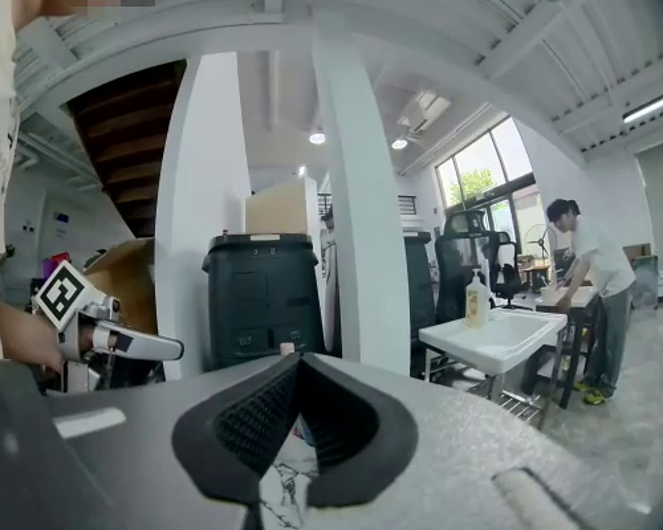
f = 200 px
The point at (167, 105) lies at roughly 1061 millimeters from the camera.
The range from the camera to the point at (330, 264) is 1328 millimeters.
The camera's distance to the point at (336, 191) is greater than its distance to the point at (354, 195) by 115 millimeters.
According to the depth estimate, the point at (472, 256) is 1197 millimeters from the camera.
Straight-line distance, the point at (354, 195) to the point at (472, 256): 991 millimeters.
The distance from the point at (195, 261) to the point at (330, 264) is 844 millimeters.
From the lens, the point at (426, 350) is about 952 millimeters away.
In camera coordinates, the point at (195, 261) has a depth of 982 millimeters.
